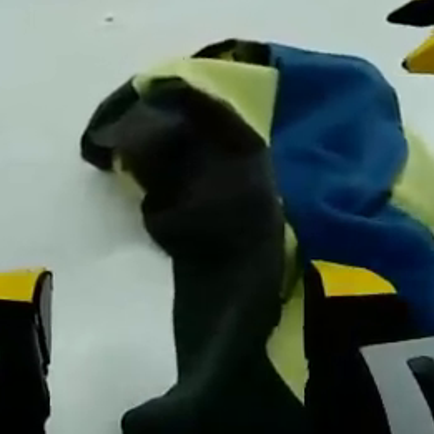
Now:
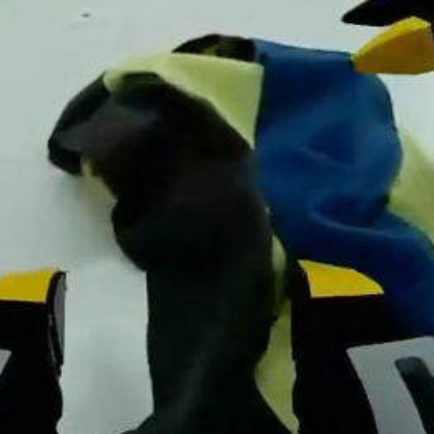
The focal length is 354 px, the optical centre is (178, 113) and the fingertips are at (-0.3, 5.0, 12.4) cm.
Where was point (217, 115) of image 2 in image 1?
[236, 116]
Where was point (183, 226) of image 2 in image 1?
[207, 215]
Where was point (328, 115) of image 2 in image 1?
[338, 115]
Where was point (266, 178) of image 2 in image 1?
[281, 173]
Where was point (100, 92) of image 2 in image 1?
[130, 94]
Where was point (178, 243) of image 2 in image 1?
[202, 232]
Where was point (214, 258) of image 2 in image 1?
[234, 243]
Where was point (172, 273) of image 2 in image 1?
[195, 259]
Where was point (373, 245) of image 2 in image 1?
[377, 234]
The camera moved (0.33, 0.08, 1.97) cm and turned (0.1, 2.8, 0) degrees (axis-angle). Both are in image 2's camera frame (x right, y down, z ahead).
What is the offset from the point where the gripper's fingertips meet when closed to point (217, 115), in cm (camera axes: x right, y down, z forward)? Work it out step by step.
Same point in image 1: (236, 116)
Lens distortion: small
Corrected for the turn = (236, 116) rotated by (-0.1, -2.8, 0) degrees = (218, 117)
Shift in y = 117 − 115 = 2 px, too small to triangulate
Estimated depth ≈ 19.3 cm
Right of the camera = (x − centre x) × depth ÷ focal length = (217 − 178) × 19.3 ÷ 354 = 2.1 cm
Down from the camera = (y − centre y) × depth ÷ focal length = (115 − 113) × 19.3 ÷ 354 = 0.1 cm
Offset = (right, down, depth) − fingertips = (2.1, 0.1, 19.3) − (-0.3, 5.0, 12.4) = (2.4, -4.9, 6.9) cm
Would closing now pinch that exact spot? no
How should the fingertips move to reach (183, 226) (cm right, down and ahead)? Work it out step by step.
Same point in image 1: (207, 215)
Lens distortion: too large to triangulate
Estimated depth ≈ 15.7 cm
Right of the camera ≈ 0.2 cm
Down from the camera ≈ 5.2 cm
Offset = (right, down, depth) − fingertips = (0.2, 5.2, 15.7) − (-0.3, 5.0, 12.4) = (0.5, 0.2, 3.3) cm
Would closing now pinch that exact spot? no
